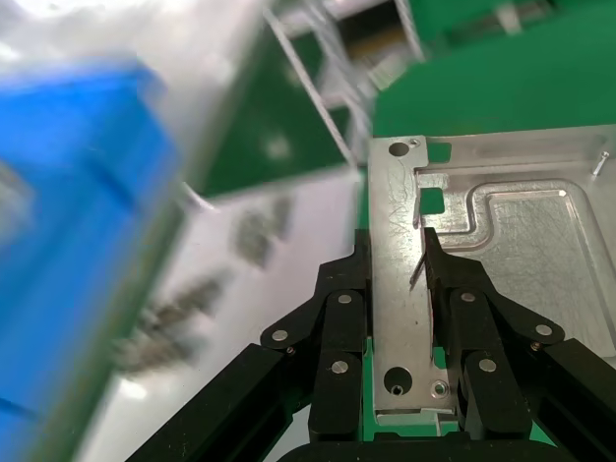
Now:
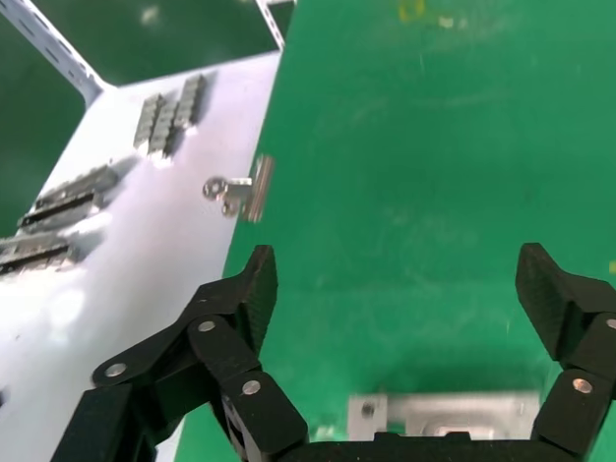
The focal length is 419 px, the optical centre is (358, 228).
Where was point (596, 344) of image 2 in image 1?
on the gripper
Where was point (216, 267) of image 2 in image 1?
hidden
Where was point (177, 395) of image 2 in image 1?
on the gripper
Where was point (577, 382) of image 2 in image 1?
on the gripper
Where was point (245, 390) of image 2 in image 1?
on the gripper
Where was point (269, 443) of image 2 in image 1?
on the gripper
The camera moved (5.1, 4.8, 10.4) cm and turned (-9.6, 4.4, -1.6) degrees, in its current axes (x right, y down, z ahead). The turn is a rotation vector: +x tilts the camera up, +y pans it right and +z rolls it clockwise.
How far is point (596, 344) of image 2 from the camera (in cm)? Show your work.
Same point in image 1: it moves with the camera, so can't triangulate
Depth ≈ 10.1 cm
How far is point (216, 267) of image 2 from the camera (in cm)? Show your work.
Same point in image 1: hidden, so can't triangulate
Depth ≈ 47.1 cm
